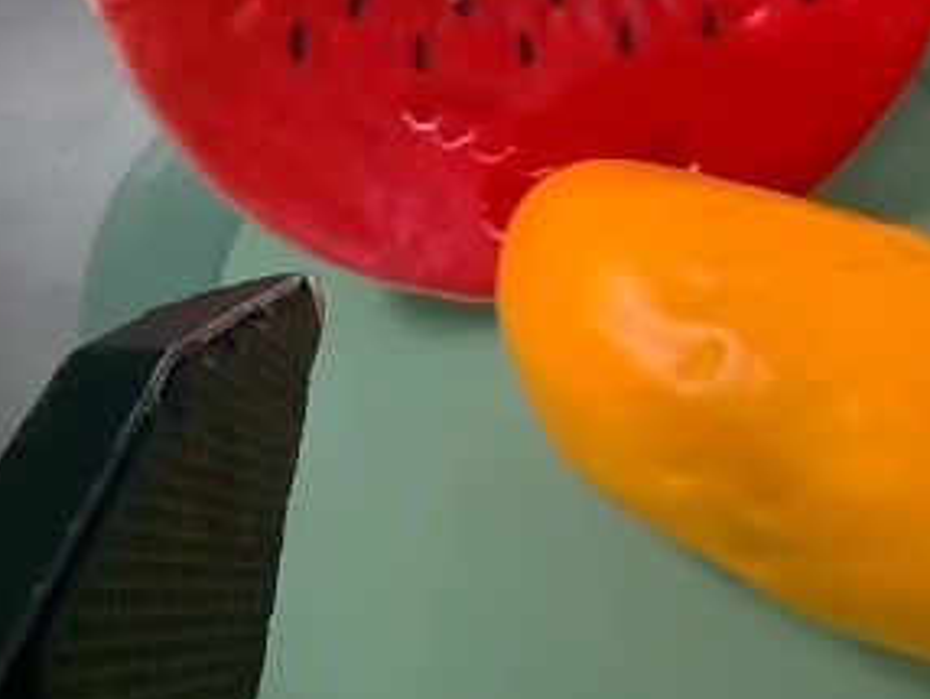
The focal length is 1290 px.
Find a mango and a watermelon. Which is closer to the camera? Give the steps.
Mango: pixel (798, 385), depth ~ 17.5 cm
Watermelon: pixel (710, 4), depth ~ 23.3 cm
Depths: 17.5 < 23.3
Closer: mango
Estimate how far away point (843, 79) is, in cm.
24.1
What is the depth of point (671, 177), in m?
0.21
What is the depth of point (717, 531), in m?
0.17
